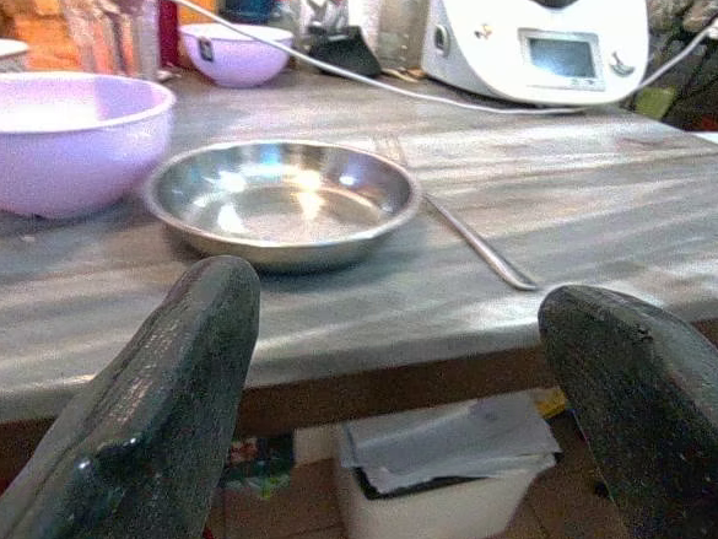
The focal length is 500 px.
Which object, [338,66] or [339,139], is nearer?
[339,139]

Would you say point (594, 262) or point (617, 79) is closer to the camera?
point (594, 262)

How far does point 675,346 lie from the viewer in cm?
6.8

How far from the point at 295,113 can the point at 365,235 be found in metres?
0.349

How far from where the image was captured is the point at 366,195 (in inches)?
13.00

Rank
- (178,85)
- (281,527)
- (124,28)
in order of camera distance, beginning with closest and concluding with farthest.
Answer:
(124,28) → (178,85) → (281,527)

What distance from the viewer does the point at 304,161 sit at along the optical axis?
0.347m

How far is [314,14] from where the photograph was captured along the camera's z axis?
740mm

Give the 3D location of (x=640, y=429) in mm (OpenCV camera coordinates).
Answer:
(41, 23, 71)

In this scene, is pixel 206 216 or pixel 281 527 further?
pixel 281 527

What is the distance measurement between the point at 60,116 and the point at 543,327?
1.182ft

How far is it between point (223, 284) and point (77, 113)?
0.330 meters

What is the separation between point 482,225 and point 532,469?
1.916ft

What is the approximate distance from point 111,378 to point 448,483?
0.760m

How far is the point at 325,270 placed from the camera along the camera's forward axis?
0.875ft

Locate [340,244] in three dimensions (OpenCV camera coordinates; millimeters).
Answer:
(-9, -12, 240)

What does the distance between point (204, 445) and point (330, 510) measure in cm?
94.7

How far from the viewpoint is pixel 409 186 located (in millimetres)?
309

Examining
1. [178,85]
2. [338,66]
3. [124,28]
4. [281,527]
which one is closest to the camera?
[124,28]

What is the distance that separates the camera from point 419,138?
495 millimetres

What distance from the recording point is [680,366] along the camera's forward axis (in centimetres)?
6.6

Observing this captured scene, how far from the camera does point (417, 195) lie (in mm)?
295

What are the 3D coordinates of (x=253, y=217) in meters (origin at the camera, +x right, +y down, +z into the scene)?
(-0.065, -0.032, 0.309)
